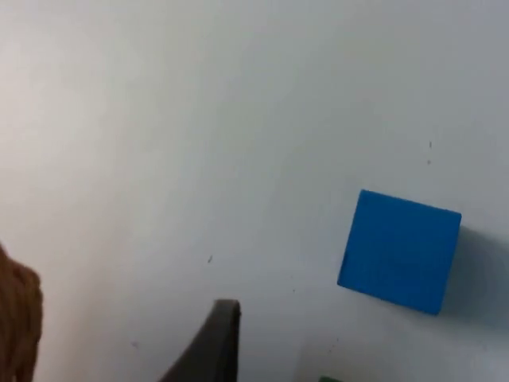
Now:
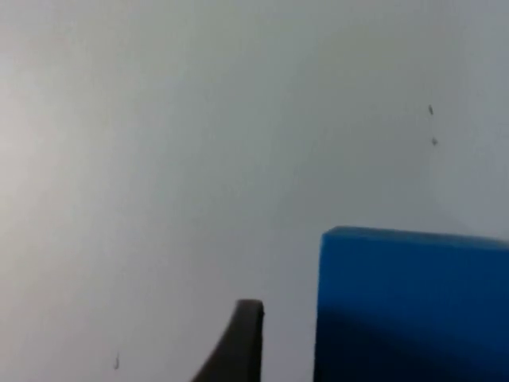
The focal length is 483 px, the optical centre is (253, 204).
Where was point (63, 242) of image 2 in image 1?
[188, 184]
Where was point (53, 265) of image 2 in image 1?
[179, 197]
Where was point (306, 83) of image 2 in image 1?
[365, 117]
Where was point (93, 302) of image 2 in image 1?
[200, 225]
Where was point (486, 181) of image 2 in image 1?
[460, 195]
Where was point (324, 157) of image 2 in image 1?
[367, 163]
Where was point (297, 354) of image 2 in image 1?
[326, 278]
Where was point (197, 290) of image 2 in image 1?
[270, 229]
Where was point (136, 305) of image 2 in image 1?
[228, 231]
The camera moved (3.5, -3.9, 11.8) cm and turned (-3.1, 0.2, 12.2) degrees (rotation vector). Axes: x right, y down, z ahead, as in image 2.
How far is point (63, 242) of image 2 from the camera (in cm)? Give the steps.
Same point in image 1: (188, 184)
Lens distortion: small
With the camera's turn undone = (188, 184) rotated by (3.1, -0.2, -12.2) degrees = (181, 172)
Parallax in x = 181 - 63 = 118 px
Pixels from centre = 181 - 253 = -72 px
Depth = (focal length * move right - pixels from centre * move ahead) / parallax = (483 * 3.5 - (-72) * 11.8) / 118 = (1690.5 - (-849.6)) / 118 = 2540.1 / 118 = 21.5 cm
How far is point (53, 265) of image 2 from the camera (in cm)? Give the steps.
Same point in image 1: (179, 197)
Lens distortion: small
With the camera's turn undone = (179, 197) rotated by (3.1, -0.2, -12.2) degrees = (175, 187)
Parallax in x = 175 - 53 = 122 px
Pixels from centre = 175 - 253 = -78 px
Depth = (focal length * move right - pixels from centre * move ahead) / parallax = (483 * 3.5 - (-78) * 11.8) / 122 = (1690.5 - (-920.4)) / 122 = 2610.9 / 122 = 21.4 cm
